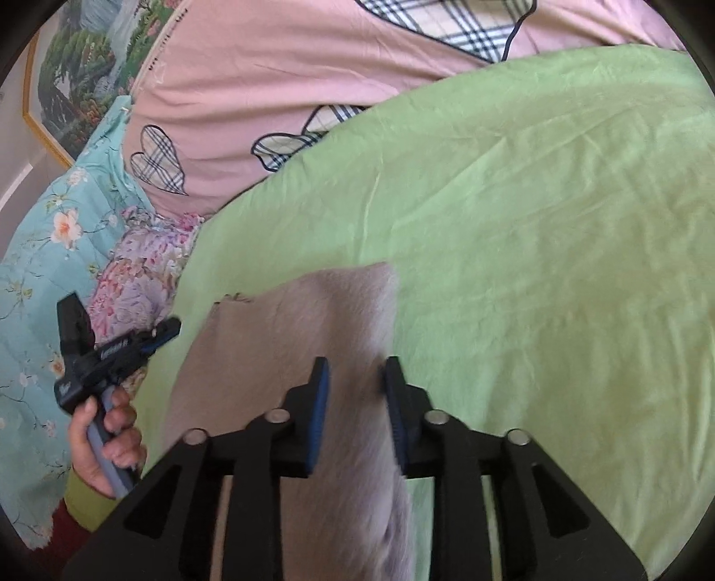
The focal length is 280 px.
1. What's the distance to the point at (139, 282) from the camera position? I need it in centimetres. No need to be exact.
It's 47 cm away.
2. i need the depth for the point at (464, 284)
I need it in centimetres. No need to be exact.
The camera is 17 cm from the point at (464, 284).
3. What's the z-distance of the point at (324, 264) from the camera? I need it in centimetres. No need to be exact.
24 cm.
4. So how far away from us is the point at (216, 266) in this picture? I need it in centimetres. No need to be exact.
It's roughly 39 cm from the lens.
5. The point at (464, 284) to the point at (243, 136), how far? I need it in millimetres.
They're about 386 mm apart.
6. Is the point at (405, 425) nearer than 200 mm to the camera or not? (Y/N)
Y
